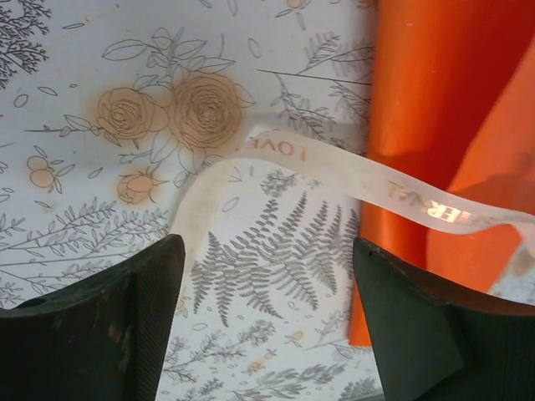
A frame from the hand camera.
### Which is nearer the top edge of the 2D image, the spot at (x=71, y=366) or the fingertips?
the fingertips

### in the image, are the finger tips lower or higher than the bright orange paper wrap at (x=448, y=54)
lower

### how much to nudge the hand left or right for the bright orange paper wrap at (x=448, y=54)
right 3.9 in

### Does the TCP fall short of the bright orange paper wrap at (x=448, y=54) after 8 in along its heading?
no

